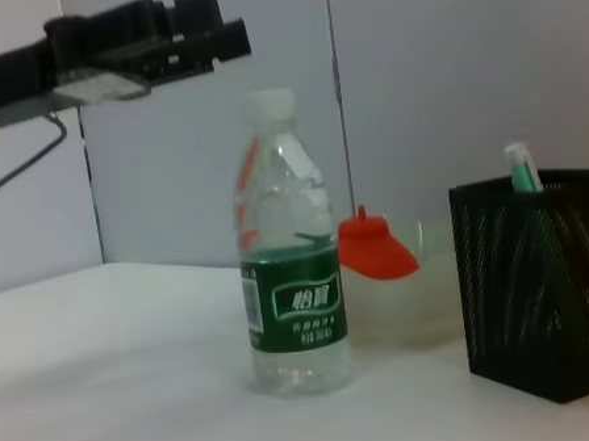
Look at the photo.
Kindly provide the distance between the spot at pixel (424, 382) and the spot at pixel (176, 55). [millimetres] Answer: 229
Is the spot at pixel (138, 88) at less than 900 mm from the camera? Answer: yes
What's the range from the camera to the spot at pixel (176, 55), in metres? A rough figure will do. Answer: 0.38
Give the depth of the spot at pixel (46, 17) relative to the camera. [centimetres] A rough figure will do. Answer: 99
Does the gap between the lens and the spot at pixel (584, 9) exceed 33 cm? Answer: yes
